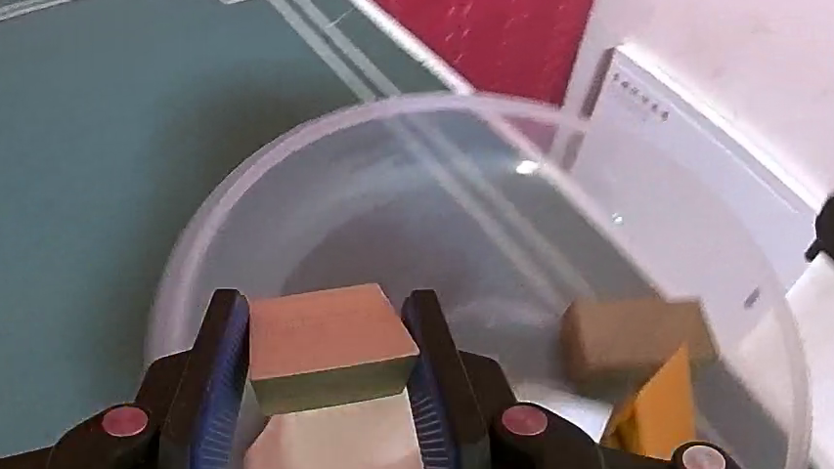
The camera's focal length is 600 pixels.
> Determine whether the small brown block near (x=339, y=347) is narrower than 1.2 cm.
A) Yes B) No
B)
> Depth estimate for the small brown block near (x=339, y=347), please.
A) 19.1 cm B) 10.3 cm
B)
